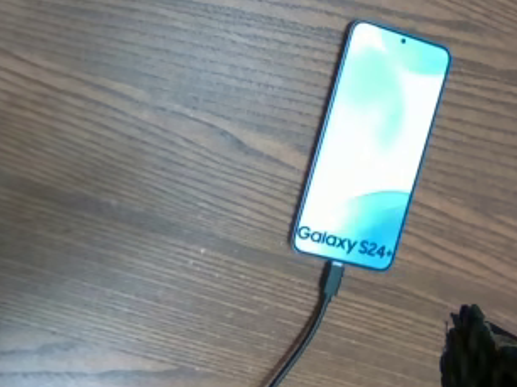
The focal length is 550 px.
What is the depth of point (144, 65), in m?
0.340
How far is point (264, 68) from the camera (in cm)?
35.4
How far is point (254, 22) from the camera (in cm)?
35.0
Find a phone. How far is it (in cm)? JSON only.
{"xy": [392, 65], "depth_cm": 36.1}
